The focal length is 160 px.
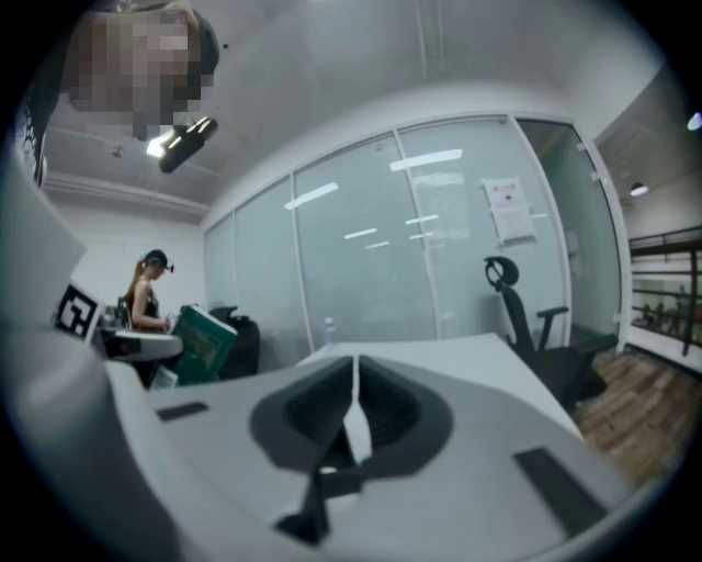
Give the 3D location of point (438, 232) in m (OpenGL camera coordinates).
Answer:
(0.581, 0.320, -1.068)

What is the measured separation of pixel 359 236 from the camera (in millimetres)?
1280

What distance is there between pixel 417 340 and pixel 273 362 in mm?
1592

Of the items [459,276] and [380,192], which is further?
[380,192]

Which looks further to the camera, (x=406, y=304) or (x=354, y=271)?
(x=354, y=271)

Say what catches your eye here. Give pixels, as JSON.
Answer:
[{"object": "tissue pack", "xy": [203, 344]}]

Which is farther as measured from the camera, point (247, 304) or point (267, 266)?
point (247, 304)

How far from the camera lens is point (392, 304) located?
119.3cm

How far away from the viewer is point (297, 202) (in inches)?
59.43

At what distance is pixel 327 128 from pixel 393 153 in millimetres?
860

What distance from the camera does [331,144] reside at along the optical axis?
138.2 cm

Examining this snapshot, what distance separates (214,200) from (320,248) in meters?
2.592

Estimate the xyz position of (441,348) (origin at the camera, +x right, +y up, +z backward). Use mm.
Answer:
(413, -340, -705)

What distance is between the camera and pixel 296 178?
4.990 feet

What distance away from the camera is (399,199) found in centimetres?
115.8

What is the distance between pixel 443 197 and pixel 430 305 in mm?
790

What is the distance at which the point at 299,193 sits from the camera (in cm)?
150.0

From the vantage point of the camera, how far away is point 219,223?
2.100m
